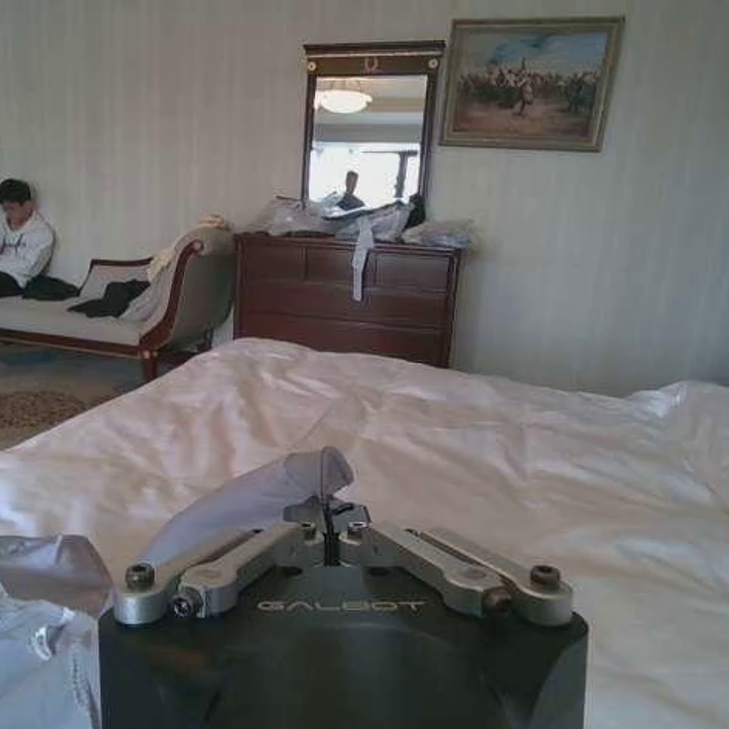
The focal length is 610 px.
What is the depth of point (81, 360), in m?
3.935
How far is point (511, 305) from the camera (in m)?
3.359
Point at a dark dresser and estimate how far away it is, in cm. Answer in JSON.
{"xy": [292, 278], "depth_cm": 318.5}
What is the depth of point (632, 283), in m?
3.155
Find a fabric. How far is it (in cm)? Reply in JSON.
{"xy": [28, 246], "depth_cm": 400.9}
